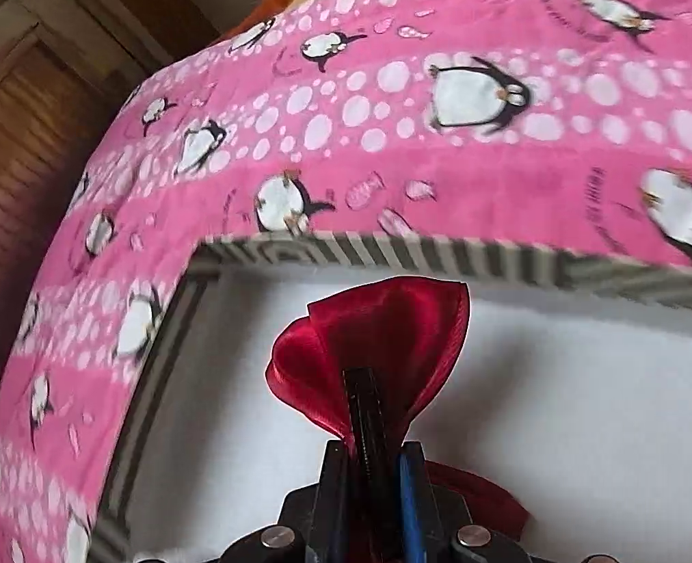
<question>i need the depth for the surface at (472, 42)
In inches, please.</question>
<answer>Maybe 8.1 in.</answer>
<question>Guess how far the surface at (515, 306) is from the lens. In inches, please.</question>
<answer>That's 5.5 in.</answer>
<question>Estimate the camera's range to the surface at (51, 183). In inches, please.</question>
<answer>I'd estimate 19.0 in.</answer>
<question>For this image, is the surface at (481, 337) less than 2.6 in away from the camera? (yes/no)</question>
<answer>No</answer>
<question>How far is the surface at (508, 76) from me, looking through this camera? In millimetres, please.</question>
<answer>188 mm or so.</answer>
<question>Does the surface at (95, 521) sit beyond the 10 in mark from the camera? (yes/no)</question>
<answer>No</answer>
